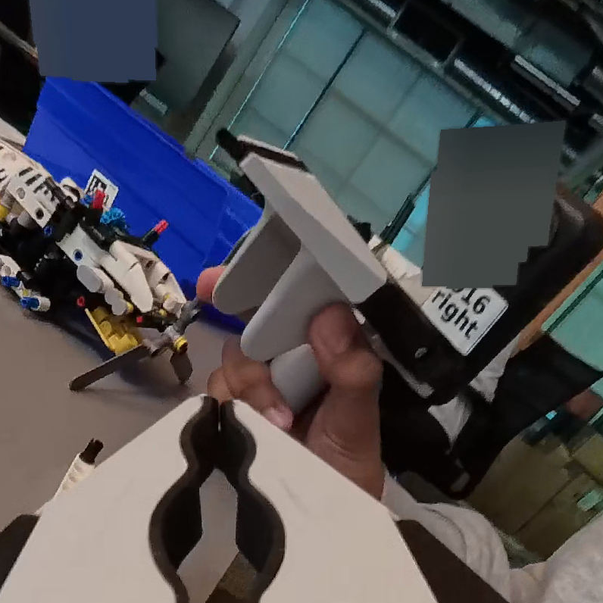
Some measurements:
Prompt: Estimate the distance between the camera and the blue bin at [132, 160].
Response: 57 cm

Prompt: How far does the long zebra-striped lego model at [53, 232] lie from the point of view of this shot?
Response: 31 cm

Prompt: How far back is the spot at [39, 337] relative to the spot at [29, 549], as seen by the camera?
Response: 22 cm

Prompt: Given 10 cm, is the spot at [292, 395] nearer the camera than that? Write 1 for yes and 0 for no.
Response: 0

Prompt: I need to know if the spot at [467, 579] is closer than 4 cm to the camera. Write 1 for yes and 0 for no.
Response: 0

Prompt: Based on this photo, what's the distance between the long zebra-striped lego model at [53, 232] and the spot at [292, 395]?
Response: 15 cm

